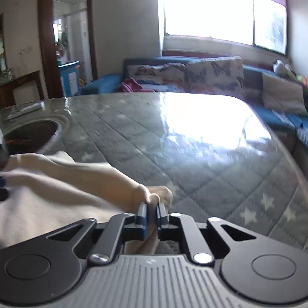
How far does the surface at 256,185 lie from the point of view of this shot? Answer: The surface at 256,185 sits about 20.7 cm away.
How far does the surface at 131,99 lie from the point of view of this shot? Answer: The surface at 131,99 sits about 51.0 cm away.
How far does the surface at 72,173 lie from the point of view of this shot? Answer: The surface at 72,173 sits about 19.9 cm away.
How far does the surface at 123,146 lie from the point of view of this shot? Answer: The surface at 123,146 sits about 29.3 cm away.
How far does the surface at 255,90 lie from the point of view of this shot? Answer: The surface at 255,90 sits about 164.3 cm away.
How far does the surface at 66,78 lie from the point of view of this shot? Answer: The surface at 66,78 sits about 278.8 cm away.
